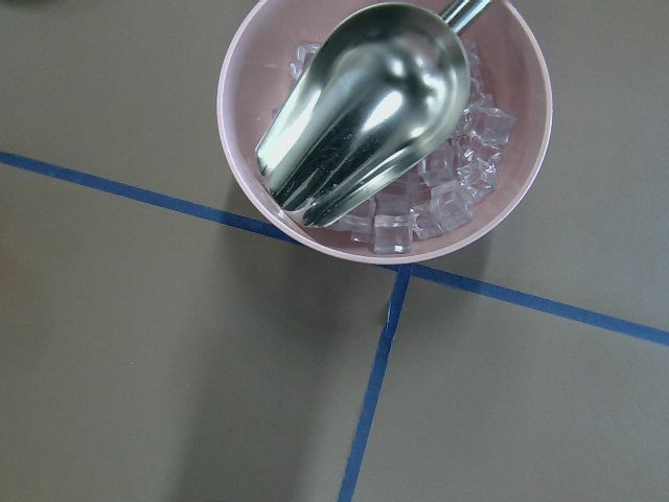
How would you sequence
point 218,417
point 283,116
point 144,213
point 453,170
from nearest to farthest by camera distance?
point 283,116 < point 453,170 < point 218,417 < point 144,213

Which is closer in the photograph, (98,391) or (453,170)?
(453,170)

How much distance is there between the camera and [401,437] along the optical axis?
1.144ft

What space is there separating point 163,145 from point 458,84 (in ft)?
0.761

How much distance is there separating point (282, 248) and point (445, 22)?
0.627 ft

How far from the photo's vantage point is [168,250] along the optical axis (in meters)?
0.374

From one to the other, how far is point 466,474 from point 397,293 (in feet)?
0.449

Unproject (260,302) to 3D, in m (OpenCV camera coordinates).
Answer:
(-0.057, 0.040, 0.366)

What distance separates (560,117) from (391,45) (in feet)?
0.551

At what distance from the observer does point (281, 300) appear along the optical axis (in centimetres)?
36.6

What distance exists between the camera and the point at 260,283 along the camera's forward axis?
0.368 meters

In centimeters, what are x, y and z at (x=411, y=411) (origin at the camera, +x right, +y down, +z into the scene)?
(5.5, 11.8, 35.1)

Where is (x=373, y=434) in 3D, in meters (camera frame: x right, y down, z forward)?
(0.027, 0.134, 0.349)

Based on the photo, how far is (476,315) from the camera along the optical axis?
36.1 cm

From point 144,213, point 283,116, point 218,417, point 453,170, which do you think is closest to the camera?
point 283,116

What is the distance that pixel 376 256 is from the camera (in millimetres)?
282

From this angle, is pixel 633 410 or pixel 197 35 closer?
pixel 633 410

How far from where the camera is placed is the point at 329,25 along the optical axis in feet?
1.125

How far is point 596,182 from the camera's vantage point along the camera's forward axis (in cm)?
37.4

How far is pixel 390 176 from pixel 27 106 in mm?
311

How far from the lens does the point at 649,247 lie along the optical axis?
0.366m

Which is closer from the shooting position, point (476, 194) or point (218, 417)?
point (476, 194)

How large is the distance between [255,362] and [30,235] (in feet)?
0.668
